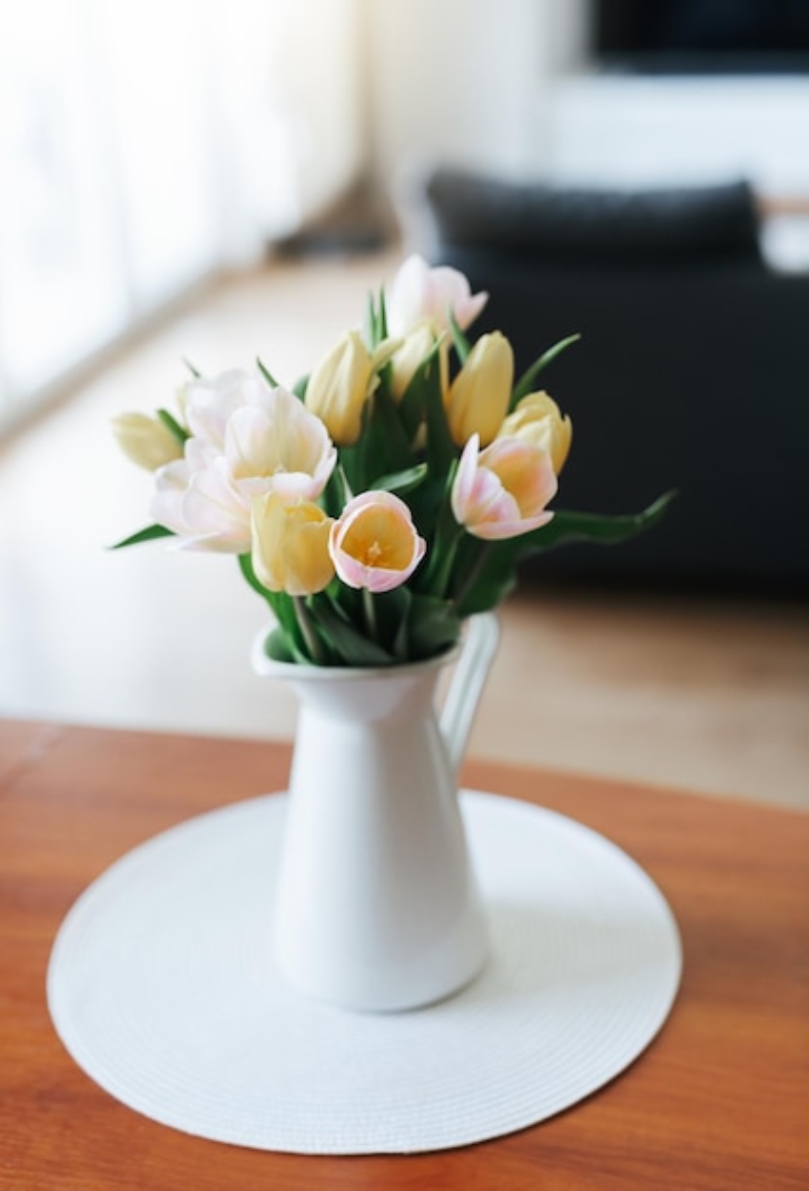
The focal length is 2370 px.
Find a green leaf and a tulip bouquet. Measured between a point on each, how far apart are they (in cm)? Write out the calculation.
Green leaf: at (505, 556), depth: about 148.8 cm
Tulip bouquet: at (374, 478), depth: about 144.6 cm
Offset in the image plane: about 9.4 cm
Depth offset = 148.8 - 144.6 = 4.2 cm
Straight-line distance = sqrt(offset in the image plane^2 + depth offset^2) = sqrt(9.4^2 + 4.2^2) = 10.3 cm
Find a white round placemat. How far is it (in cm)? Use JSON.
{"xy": [334, 1066], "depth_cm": 143.6}
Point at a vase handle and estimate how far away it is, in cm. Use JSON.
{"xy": [469, 683], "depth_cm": 153.1}
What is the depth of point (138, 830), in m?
1.680
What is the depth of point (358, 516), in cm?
131.0
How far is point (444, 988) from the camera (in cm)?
149.0
